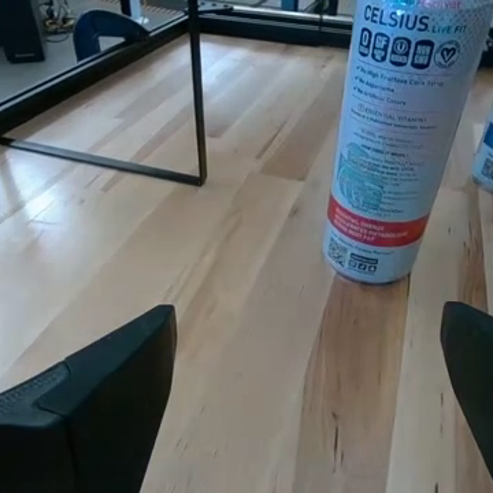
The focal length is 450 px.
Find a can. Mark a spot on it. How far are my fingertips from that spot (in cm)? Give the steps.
Where the fingertips would meet: at (309, 327), depth ≈ 11.0 cm
Can: at (418, 41), depth ≈ 17.3 cm
Forward = object depth − fingertip depth = 17.3 − 11.0 = 6.3 cm
Right of the fingertips ≈ 4.9 cm
Down from the fingertips ≈ -10.1 cm
Distance = √(forward² + right² + down²) = √(6.3² + 4.9² + (-10.1)²) = 12.9 cm
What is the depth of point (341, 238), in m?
0.253
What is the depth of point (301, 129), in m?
0.421
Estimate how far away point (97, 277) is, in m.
0.262
